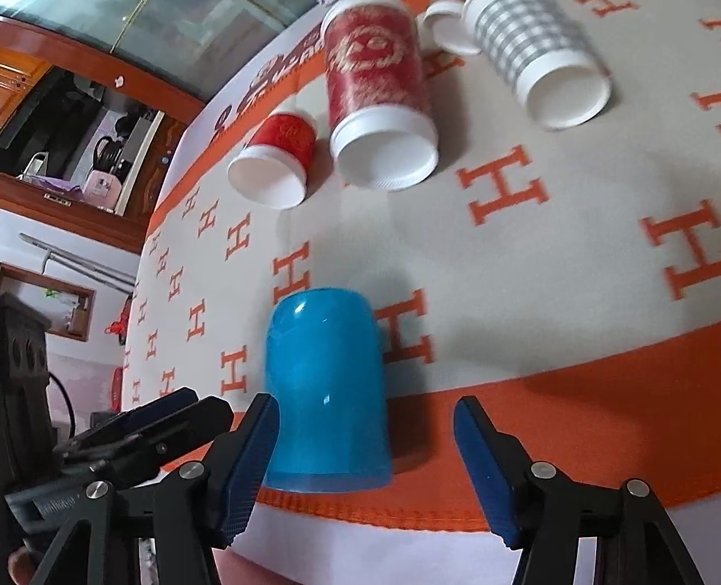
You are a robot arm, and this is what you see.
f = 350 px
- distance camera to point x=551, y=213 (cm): 15.0
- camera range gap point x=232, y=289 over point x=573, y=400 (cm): 19.7
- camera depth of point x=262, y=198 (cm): 28.8
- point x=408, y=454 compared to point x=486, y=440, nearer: point x=486, y=440
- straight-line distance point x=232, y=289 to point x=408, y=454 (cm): 23.2
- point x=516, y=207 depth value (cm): 16.3
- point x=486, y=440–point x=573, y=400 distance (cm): 6.8
